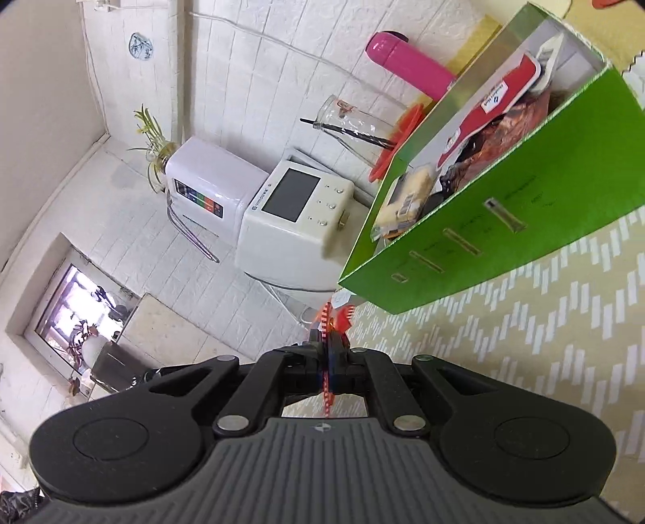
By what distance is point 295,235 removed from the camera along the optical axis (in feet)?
2.334

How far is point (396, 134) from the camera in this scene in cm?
51.1

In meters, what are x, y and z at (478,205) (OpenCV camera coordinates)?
(0.079, -0.029, 0.137)

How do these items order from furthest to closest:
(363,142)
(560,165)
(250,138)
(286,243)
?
(250,138) → (286,243) → (363,142) → (560,165)

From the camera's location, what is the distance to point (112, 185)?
107.2 centimetres

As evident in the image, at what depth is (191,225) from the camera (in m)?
1.091

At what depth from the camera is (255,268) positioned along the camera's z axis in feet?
3.247

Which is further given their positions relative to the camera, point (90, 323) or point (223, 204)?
point (90, 323)

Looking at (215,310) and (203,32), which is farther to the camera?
(215,310)

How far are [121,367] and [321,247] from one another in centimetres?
82.2

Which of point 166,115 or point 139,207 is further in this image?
point 139,207

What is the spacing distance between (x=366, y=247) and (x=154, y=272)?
100.8cm

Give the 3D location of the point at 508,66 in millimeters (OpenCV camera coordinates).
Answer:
(182, -193, 208)

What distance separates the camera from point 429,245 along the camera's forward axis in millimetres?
182

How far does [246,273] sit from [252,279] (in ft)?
0.272

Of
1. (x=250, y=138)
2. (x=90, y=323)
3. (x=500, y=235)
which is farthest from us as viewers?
(x=90, y=323)

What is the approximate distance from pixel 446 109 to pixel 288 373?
322mm

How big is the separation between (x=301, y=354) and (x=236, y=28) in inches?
28.88

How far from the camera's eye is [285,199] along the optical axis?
75.1 centimetres

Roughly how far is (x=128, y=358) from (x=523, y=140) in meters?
1.162

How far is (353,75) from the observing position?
0.545m

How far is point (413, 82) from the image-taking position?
42.6 centimetres

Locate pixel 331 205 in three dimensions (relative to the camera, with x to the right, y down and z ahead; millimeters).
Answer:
(19, -142, 747)
